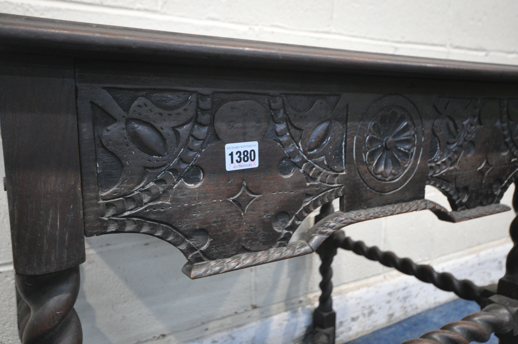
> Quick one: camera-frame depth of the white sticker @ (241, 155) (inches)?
About 16.9 inches.
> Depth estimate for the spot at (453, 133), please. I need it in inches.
About 21.8 inches.
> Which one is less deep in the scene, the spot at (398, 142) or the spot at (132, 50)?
The spot at (132, 50).
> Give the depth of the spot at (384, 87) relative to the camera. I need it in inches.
About 19.5 inches.
